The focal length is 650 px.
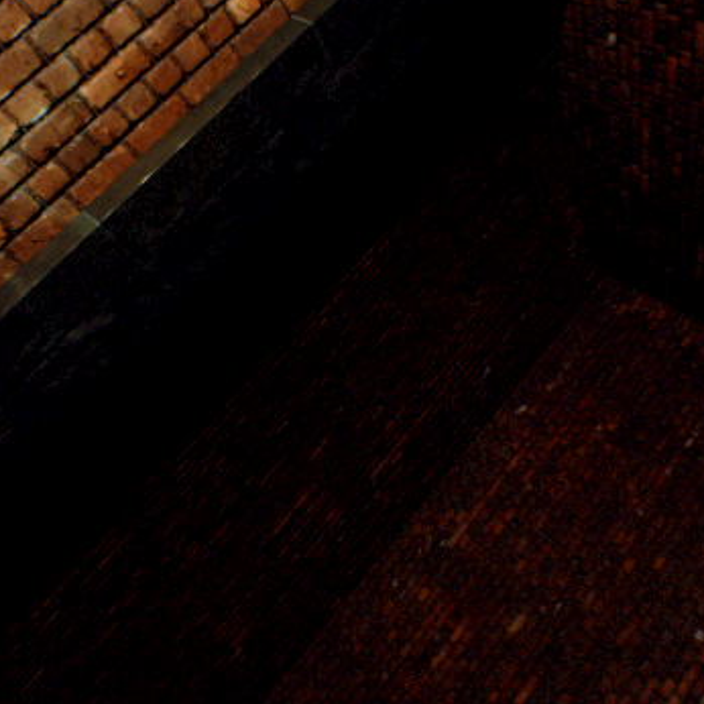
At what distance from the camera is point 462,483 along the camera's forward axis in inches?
263

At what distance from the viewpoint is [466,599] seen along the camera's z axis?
20.2 ft

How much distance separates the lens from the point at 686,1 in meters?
3.76

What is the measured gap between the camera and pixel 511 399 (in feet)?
22.6

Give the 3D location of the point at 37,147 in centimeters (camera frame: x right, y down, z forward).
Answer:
(-119, -79, 252)

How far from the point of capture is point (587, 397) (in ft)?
21.7

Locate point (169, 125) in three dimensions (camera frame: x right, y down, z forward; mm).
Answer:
(-761, -971, 2755)

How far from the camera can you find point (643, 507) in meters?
5.95

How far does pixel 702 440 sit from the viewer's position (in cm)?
602

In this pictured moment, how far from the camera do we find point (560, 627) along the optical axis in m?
5.77

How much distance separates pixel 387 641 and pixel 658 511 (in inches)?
109

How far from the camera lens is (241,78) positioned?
2.77 meters

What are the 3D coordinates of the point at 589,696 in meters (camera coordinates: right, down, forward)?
(1.99, 2.83, 5.47)
